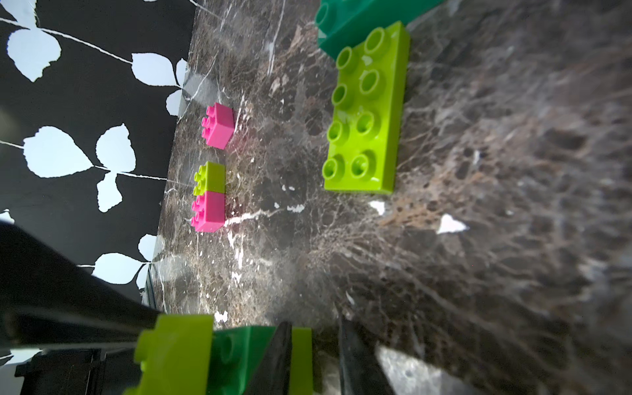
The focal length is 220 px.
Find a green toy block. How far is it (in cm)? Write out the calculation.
Pixel: (367, 97)
Edge pixels: (332, 102), (402, 110)
Span in the image = √((402 - 332)² + (110 - 102)²) = 70 px
True span ≈ 3.1 cm
Depth = focal length × true span / span in the image = 220 × 3.1 / 70 = 9.7 cm
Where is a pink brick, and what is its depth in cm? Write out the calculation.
Pixel: (218, 125)
Edge pixels: (210, 145), (225, 106)
Span in the image = √((225 - 210)² + (145 - 106)²) = 42 px
True span ≈ 4.3 cm
Depth = focal length × true span / span in the image = 220 × 4.3 / 42 = 22.5 cm
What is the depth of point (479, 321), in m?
0.07
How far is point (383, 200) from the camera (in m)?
0.09
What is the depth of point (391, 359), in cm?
8.2
